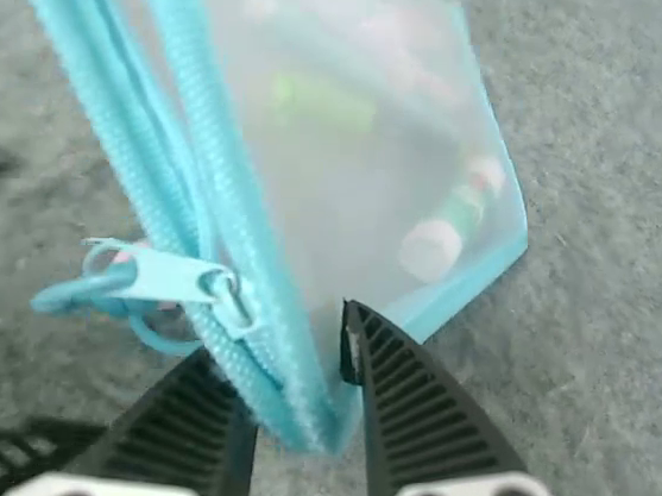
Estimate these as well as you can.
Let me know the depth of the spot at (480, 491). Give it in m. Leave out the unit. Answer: 0.075
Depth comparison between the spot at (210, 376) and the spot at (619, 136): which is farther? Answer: spot at (619, 136)
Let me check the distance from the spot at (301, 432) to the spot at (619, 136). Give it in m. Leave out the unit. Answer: 0.258
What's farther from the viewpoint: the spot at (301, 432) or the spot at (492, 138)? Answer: spot at (492, 138)
